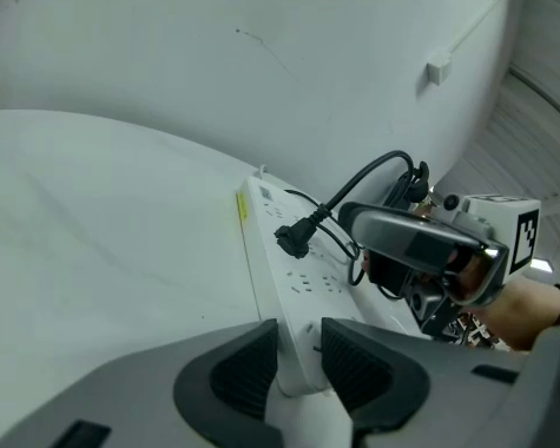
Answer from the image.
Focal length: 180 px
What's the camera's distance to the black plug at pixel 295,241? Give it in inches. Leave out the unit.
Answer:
5.9
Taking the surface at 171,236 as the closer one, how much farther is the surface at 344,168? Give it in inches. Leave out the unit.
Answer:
16.5
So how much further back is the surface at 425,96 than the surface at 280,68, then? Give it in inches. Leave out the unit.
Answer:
7.2
